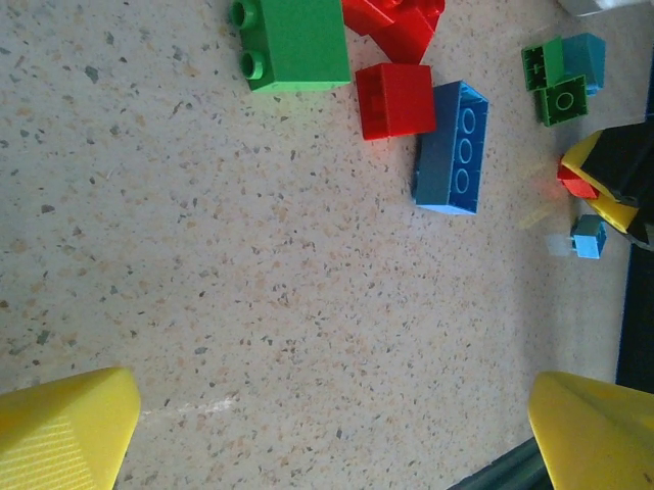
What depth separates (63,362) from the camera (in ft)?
0.365

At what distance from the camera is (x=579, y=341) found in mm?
452

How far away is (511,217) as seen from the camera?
0.304 m

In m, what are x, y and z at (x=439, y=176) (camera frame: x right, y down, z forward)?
(0.057, -0.035, 0.201)

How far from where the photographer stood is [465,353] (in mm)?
269

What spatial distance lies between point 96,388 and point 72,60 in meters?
0.087

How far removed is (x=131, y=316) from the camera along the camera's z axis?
12.3 cm

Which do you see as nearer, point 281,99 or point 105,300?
point 105,300

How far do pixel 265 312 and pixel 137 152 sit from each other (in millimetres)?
74

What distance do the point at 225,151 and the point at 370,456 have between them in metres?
0.170

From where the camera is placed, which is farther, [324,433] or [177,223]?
[324,433]

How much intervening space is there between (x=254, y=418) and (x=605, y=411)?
12.3cm

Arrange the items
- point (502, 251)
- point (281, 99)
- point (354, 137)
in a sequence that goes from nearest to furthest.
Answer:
point (281, 99) → point (354, 137) → point (502, 251)

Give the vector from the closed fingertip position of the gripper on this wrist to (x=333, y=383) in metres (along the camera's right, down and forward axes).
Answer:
(0.002, 0.030, 0.092)

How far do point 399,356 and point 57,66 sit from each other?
0.633ft

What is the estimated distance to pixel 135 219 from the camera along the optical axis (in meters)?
0.121

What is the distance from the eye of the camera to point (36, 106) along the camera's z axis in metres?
0.103

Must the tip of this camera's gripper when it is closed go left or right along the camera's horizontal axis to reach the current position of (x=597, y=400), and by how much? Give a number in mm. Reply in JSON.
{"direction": "right", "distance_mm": 49}

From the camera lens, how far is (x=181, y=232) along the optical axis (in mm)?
132

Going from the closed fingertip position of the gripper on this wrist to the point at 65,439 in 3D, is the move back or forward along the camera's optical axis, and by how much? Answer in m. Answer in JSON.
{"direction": "back", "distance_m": 0.023}

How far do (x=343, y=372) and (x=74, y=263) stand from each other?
0.124m

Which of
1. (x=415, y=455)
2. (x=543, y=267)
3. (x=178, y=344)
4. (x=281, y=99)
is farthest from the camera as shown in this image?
(x=543, y=267)

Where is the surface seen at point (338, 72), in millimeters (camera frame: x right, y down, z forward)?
(5, -66, 153)

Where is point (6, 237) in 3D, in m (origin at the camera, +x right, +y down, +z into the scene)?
(-0.082, -0.002, 0.101)

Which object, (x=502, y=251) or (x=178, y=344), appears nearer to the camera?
(x=178, y=344)

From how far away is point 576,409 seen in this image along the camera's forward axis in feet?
0.249

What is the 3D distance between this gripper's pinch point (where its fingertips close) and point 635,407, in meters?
0.059
